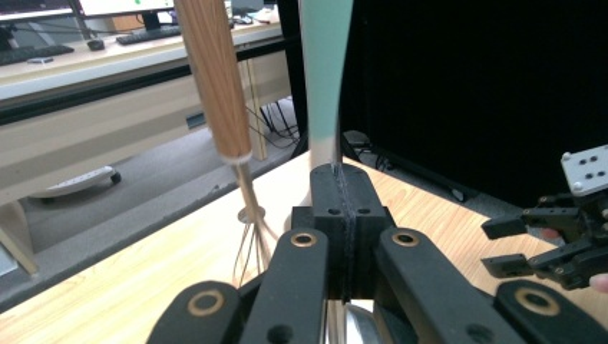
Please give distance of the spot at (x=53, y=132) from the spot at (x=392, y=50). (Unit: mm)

The spot at (x=53, y=132) and the spot at (x=392, y=50) are 1334 mm apart.

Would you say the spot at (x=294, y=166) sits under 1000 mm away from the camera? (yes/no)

yes

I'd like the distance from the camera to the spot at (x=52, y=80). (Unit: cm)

The camera is separated from the spot at (x=52, y=80) by 103.6 cm.

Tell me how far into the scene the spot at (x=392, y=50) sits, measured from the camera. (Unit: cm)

In this image, the depth of the spot at (x=392, y=50) is roughly 124.8 cm.

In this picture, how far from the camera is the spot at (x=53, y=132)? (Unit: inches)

The spot at (x=53, y=132) lies at roughly 45.2 in from the camera.

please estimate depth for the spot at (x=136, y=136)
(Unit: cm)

The spot at (x=136, y=136) appears at a camera distance of 134.7 cm.

